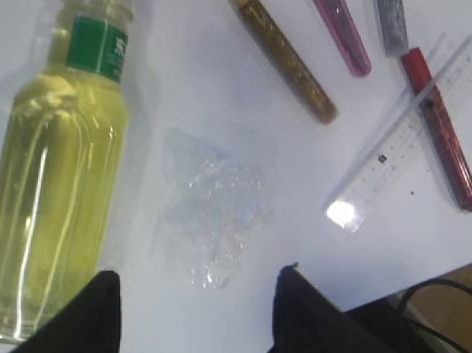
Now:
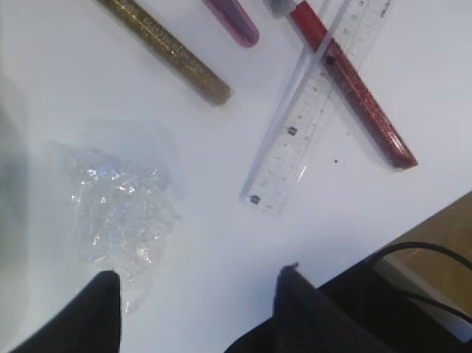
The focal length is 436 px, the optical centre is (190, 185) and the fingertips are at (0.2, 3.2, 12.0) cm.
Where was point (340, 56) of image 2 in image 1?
[438, 102]
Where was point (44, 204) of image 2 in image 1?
[154, 181]
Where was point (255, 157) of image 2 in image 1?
[344, 176]
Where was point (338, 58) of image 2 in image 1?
[436, 103]
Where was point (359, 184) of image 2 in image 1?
[428, 218]
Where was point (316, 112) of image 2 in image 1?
[406, 146]
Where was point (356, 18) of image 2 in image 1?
[460, 71]
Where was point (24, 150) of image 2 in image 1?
[149, 132]
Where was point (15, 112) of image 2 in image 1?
[149, 96]
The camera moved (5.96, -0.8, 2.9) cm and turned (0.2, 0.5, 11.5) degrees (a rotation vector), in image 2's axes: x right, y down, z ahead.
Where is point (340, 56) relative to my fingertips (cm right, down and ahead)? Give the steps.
In image 1: (438, 102)
Lens distortion: small
With the camera's turn undone = (438, 102) rotated by (-0.2, -0.5, -11.5) degrees = (412, 57)
Parallax in x = 412 − 340 = 72 px
Pixels from centre = 412 − 190 = 222 px
Depth = (focal length × move right − pixels from centre × move ahead) / parallax = (436 × 5.96 − 222 × 2.9) / 72 = (2598.56 − 643.8) / 72 = 1954.76 / 72 = 27.1 cm
Right of the camera ≈ 9.2 cm
Down from the camera ≈ -8.0 cm
Offset = (right, down, depth) − fingertips = (9.2, -8.0, 27.1) − (0.2, 3.2, 12.0) = (9.0, -11.2, 15.1) cm
Between the fingers? no
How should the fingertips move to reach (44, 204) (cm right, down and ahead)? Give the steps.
In image 1: (154, 181)
Lens distortion: small
With the camera's turn undone = (154, 181) rotated by (-0.2, -0.5, -11.5) degrees = (150, 190)
Parallax in x = 150 − 44 = 106 px
Pixels from centre = 150 − 190 = -40 px
Depth = (focal length × move right − pixels from centre × move ahead) / parallax = (436 × 5.96 − (-40) × 2.9) / 106 = (2598.56 − (-116)) / 106 = 2714.56 / 106 = 25.6 cm
Right of the camera = (x − centre x) × depth / focal length = (44 − 190) × 25.6 / 436 = -8.6 cm
Down from the camera = (y − centre y) × depth / focal length = (204 − 185) × 25.6 / 436 = 1.1 cm
Offset = (right, down, depth) − fingertips = (-8.6, 1.1, 25.6) − (0.2, 3.2, 12.0) = (-8.8, -2.1, 13.6) cm
Between the fingers? no
